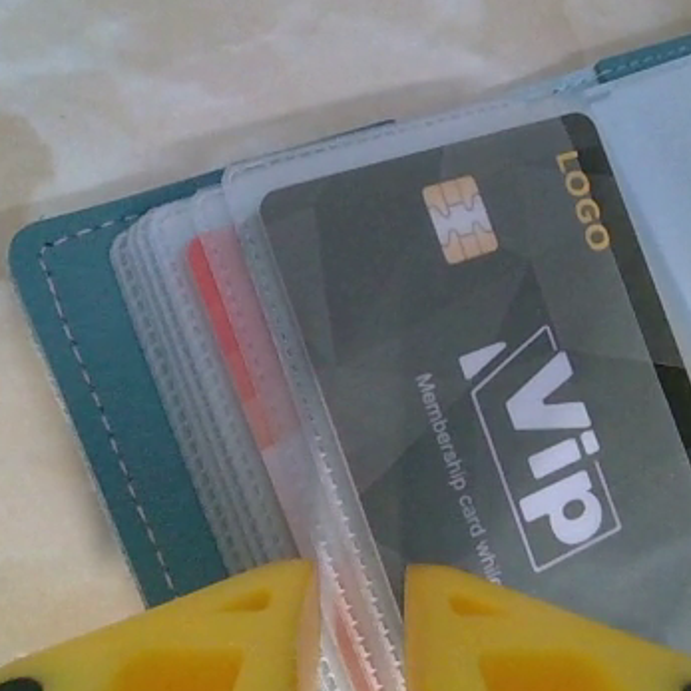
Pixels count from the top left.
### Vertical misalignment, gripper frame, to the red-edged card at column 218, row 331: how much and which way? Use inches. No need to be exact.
up by 1 inch

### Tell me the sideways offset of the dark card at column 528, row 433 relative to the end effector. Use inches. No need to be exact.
right by 1 inch

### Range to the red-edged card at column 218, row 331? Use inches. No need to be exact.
4 inches

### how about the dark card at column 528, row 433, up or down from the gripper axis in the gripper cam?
up

